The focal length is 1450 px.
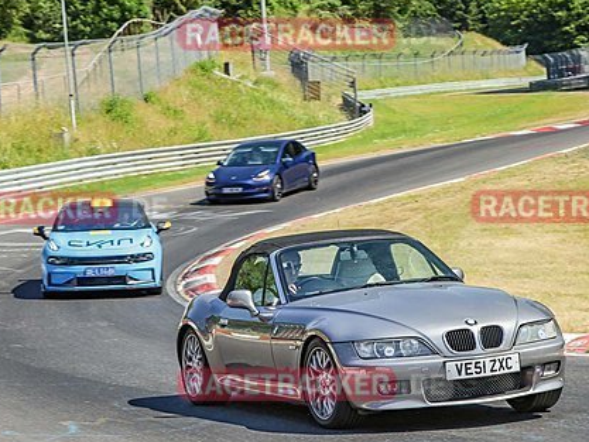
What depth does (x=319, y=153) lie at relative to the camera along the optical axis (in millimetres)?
50501

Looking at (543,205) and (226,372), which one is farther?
(543,205)

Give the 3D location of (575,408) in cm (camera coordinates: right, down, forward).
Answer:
(206, 138, 1059)

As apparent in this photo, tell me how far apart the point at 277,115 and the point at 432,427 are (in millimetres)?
50234

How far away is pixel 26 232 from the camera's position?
32569mm

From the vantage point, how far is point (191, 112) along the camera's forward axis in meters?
56.8

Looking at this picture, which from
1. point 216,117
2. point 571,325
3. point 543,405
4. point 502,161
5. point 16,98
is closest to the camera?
point 543,405

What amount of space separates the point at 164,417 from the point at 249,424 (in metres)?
0.89

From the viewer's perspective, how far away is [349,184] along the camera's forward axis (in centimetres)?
3784

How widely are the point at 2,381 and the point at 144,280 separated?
7.70 metres

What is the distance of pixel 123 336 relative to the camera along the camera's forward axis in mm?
17329

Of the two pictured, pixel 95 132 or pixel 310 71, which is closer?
pixel 95 132

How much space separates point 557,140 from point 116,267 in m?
24.7

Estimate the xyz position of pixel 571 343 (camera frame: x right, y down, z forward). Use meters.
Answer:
(2.78, 1.24, 14.53)

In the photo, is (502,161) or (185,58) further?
(185,58)

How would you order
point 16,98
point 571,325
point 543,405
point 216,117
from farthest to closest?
point 216,117 → point 16,98 → point 571,325 → point 543,405

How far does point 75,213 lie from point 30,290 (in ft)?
4.63

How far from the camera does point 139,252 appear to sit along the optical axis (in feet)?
71.6

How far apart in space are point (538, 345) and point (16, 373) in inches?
252

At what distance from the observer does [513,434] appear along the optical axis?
380 inches

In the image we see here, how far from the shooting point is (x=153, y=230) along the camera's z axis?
2280 cm

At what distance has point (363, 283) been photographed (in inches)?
448

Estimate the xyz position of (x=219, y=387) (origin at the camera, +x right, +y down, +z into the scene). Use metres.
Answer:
(-0.62, 1.39, 12.09)
